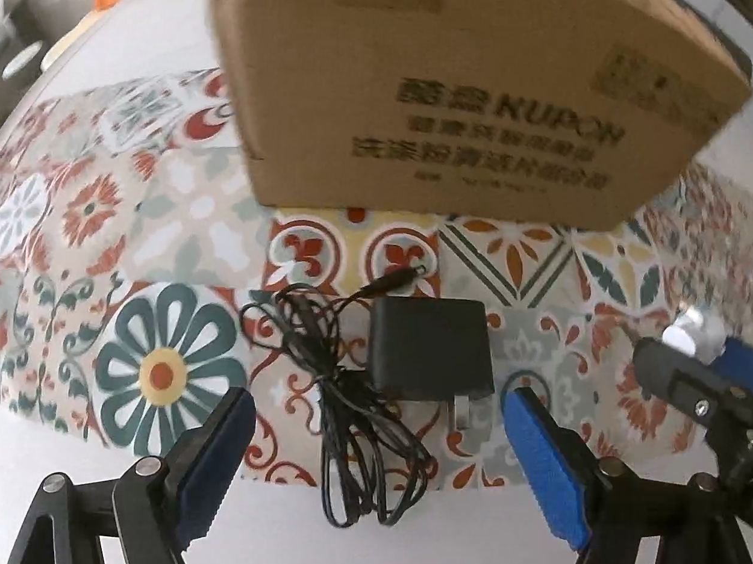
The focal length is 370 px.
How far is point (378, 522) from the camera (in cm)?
14.5
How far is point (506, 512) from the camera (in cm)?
15.1
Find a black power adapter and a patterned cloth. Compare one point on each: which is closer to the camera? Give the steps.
Black power adapter: pixel (429, 350), depth ≈ 15.1 cm
Patterned cloth: pixel (114, 244), depth ≈ 18.2 cm
Depths: 15.1 < 18.2
Closer: black power adapter
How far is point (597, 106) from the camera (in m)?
0.119
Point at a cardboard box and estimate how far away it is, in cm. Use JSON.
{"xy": [418, 51], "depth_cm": 10.5}
